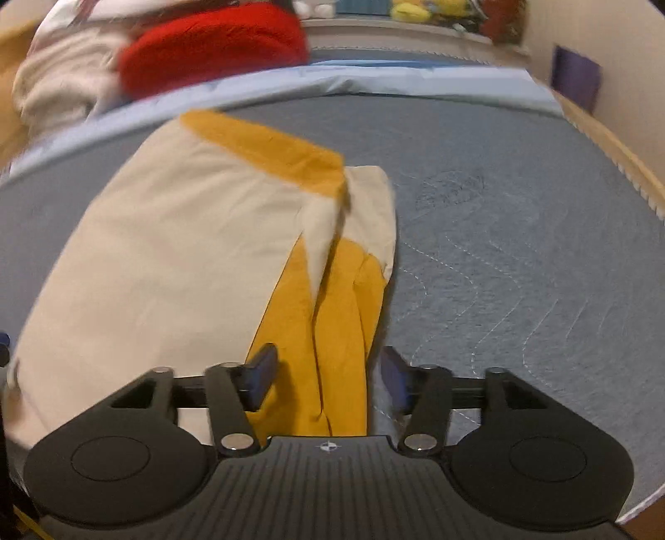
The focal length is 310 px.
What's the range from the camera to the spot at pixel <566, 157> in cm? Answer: 48.2 cm.
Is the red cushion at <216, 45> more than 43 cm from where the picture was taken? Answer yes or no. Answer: Yes.
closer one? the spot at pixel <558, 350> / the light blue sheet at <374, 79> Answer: The spot at pixel <558, 350>.
